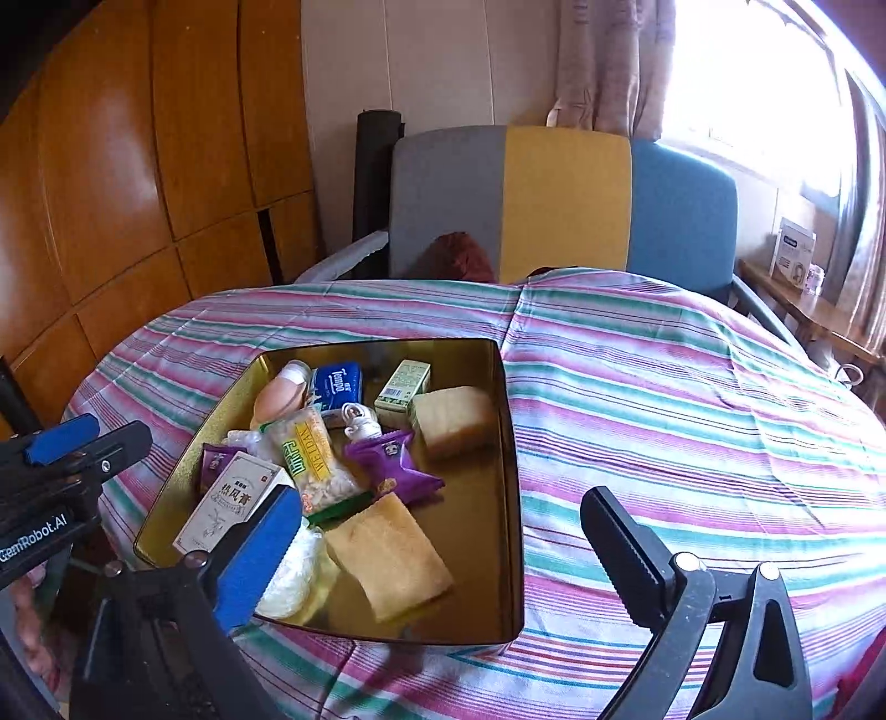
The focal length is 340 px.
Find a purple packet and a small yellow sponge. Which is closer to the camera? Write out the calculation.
Purple packet: pixel (386, 458), depth ≈ 23.7 cm
Small yellow sponge: pixel (457, 421), depth ≈ 26.8 cm
Comparison: 23.7 < 26.8
Closer: purple packet
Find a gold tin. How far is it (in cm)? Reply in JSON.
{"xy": [472, 521], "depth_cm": 23.9}
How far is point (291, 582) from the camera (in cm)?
17.2
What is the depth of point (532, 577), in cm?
19.8
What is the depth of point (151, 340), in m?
0.566
